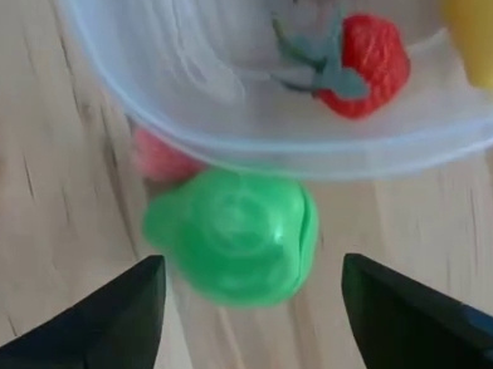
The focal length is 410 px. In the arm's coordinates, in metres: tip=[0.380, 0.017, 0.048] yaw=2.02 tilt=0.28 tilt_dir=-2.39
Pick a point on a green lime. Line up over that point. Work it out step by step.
Green lime: pixel (232, 231)
Where the gripper would land: (260, 265)
Error right in the image ≈ -0.009 m
Error up in the image ≈ 0.010 m
Image right, in the arm's axes = (cos(yaw), sin(yaw)) = (cos(2.02), sin(2.02)) = (-0.434, 0.901)
Image up, in the arm's axes = (-sin(yaw), cos(yaw)) = (-0.901, -0.434)
Move = error right × image right + error up × image up = -0.009 × (-0.434, 0.901) + 0.010 × (-0.901, -0.434) = (-0.005, -0.012) m
Goal = tip + move = (0.380, 0.017) + (-0.005, -0.012) = (0.375, 0.005) m
Length of the move = √((-0.005)² + (-0.012)²) = 0.013 m
Lined up before moving (within 0.02 m)? 0.013 < 0.02, so yes
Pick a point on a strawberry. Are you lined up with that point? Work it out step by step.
Strawberry: pixel (364, 58)
Where the gripper would land: (260, 265)
Error right in the image ≈ 0.029 m
Error up in the image ≈ 0.060 m
Image right, in the arm's axes = (cos(yaw), sin(yaw)) = (cos(2.02), sin(2.02)) = (-0.434, 0.901)
Image up, in the arm's axes = (-sin(yaw), cos(yaw)) = (-0.901, -0.434)
Move = error right × image right + error up × image up = 0.029 × (-0.434, 0.901) + 0.060 × (-0.901, -0.434) = (-0.067, 0.000) m
Goal = tip + move = (0.380, 0.017) + (-0.067, 0.000) = (0.313, 0.017) m
Length of the move = √((-0.067)² + 0.000²) = 0.067 m
Lined up (within 0.02 m)? 0.067 ≥ 0.02, so no
